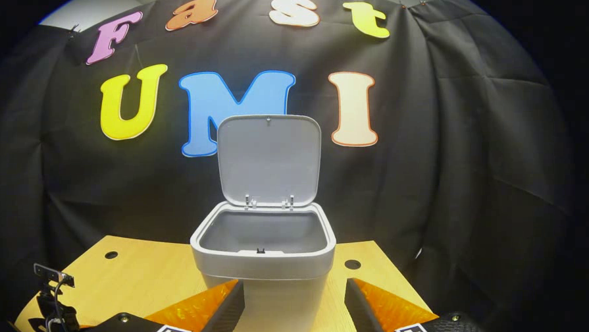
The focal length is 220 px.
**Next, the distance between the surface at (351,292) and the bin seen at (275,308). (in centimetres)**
21.5

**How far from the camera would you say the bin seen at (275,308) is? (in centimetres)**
25.2

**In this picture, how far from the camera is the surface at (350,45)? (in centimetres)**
67.2

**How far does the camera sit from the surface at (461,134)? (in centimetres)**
63.0

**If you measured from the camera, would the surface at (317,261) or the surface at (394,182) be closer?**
surface at (317,261)

